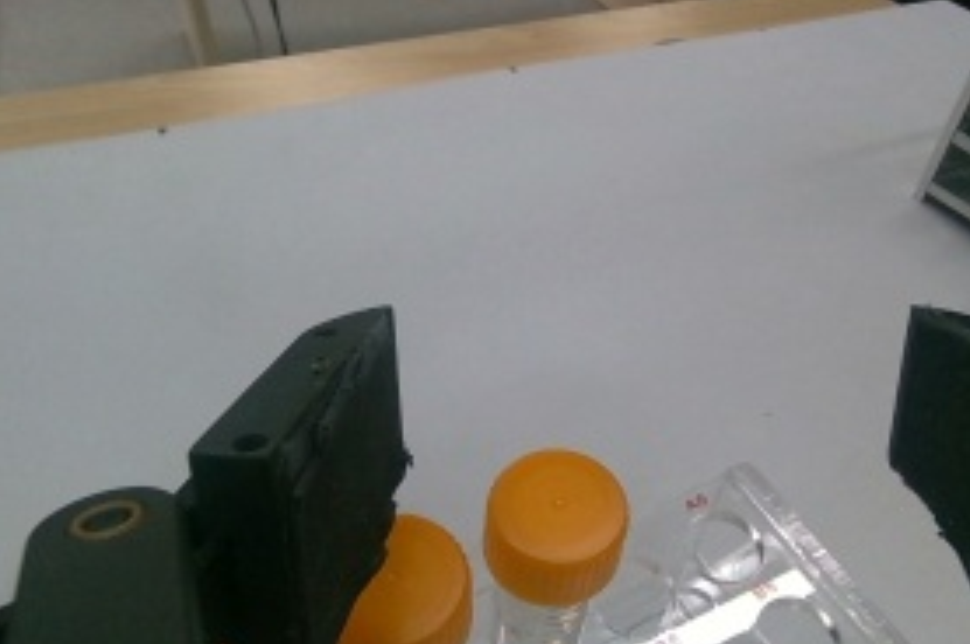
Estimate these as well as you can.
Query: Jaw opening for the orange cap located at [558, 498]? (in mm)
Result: 20
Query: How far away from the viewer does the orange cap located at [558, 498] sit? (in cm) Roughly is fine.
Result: 11
